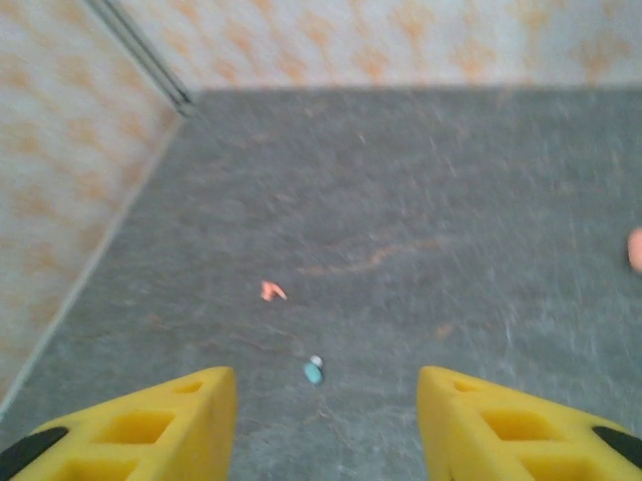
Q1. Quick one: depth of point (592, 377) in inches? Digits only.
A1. 13.3

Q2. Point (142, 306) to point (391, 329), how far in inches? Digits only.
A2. 13.9

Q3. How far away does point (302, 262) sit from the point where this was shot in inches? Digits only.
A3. 19.5

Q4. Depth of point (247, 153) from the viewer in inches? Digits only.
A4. 24.8

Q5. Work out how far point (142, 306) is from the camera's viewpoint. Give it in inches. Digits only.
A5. 21.7

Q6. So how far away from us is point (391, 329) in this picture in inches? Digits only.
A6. 16.4

